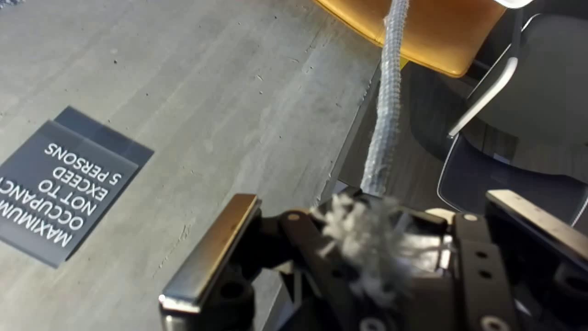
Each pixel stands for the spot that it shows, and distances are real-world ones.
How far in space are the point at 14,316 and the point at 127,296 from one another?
0.13 m

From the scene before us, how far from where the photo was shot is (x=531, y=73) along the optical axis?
1167 mm

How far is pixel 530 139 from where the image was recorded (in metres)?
1.44

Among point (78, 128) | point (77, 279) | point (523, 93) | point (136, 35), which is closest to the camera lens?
point (77, 279)

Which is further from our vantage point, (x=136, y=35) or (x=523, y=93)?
(x=523, y=93)

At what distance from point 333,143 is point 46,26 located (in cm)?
56.8

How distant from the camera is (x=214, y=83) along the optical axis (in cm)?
64.4

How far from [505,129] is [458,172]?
1.105 ft

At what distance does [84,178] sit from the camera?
506 millimetres

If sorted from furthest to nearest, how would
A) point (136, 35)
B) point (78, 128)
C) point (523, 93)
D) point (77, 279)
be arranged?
1. point (523, 93)
2. point (136, 35)
3. point (78, 128)
4. point (77, 279)

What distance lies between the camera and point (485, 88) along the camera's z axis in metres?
1.08

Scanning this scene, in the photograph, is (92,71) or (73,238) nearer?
(73,238)

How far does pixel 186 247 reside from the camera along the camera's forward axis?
0.50 metres

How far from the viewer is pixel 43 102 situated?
0.55 metres

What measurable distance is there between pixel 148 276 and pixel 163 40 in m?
0.45

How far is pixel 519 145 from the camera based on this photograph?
5.507 ft

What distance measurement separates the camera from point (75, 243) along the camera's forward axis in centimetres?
46.6

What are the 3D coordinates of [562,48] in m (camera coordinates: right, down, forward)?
(0.842, -0.370, 1.059)

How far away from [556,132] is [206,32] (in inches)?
54.80

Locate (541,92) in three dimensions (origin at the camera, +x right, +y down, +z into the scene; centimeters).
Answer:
(89.1, -26.5, 121.1)

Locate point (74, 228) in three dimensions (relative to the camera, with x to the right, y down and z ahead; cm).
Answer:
(-30.7, 8.7, 47.4)

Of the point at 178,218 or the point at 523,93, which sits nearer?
the point at 178,218

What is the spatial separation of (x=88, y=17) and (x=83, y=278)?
48.6 centimetres
